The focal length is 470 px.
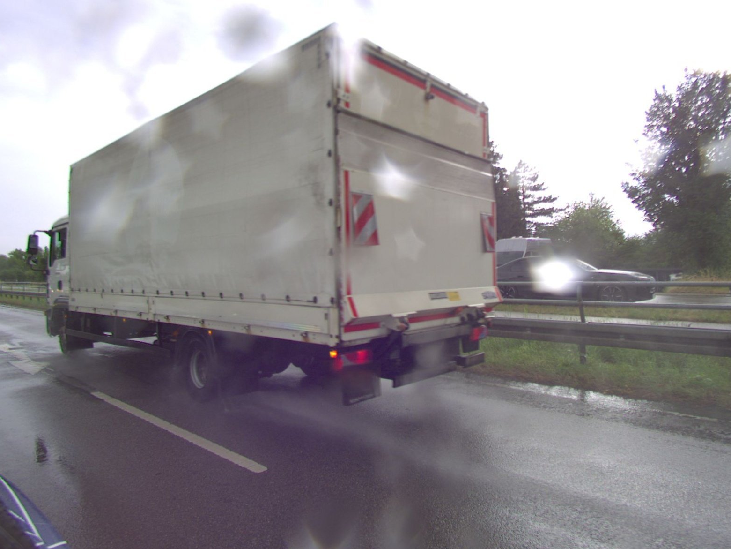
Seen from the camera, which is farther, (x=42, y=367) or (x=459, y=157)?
(x=42, y=367)

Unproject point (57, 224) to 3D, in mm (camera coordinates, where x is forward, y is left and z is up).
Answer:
(8798, 5579, 889)

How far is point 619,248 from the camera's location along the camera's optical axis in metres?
4.52

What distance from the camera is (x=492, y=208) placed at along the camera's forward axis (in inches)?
109

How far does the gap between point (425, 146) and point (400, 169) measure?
245mm

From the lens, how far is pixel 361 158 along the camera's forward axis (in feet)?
11.8

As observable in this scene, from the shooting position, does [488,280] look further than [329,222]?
No

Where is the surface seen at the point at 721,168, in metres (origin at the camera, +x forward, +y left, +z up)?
(24.52, -19.48, 5.65)

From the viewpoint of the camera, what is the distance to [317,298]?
12.8 ft

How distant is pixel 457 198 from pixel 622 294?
2.55 metres

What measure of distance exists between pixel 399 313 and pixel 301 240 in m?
1.22

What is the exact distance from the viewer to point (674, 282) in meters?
5.82

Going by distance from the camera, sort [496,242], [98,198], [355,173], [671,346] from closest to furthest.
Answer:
1. [496,242]
2. [355,173]
3. [671,346]
4. [98,198]

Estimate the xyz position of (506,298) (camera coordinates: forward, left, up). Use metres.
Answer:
(2.73, -0.84, -0.14)

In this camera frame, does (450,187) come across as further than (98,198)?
No

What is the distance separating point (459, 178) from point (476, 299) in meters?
0.75

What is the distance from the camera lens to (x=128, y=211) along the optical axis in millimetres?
6535

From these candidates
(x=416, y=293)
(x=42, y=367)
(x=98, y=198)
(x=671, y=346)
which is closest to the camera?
(x=416, y=293)

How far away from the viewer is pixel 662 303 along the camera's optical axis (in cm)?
590

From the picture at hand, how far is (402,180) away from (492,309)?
3.60 ft

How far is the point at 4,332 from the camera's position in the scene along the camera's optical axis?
46.5 feet

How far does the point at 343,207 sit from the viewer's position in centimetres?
366

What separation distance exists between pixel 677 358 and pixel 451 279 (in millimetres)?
5528
